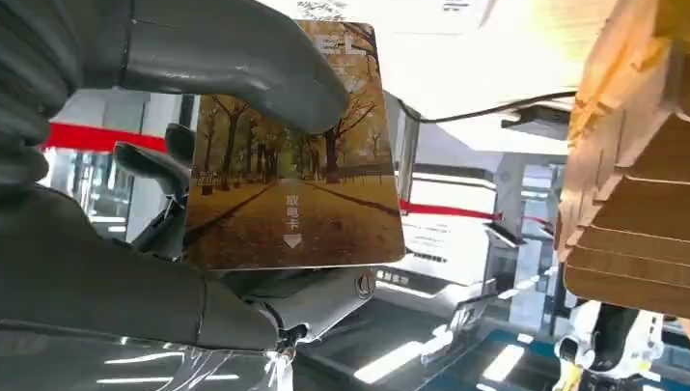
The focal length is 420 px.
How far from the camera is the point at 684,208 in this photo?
172 mm

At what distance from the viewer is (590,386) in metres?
1.86

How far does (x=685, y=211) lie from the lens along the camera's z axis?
0.564 feet

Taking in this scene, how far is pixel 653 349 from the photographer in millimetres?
1795

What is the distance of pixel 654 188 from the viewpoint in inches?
6.91

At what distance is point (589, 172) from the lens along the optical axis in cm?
18.4

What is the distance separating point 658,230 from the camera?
6.87 inches

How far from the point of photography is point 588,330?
5.558ft

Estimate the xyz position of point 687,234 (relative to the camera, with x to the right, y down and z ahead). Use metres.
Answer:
(0.139, 0.016, 0.171)

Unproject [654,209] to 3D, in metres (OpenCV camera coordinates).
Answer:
(0.129, 0.006, 0.175)

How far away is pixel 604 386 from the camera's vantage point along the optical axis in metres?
1.87
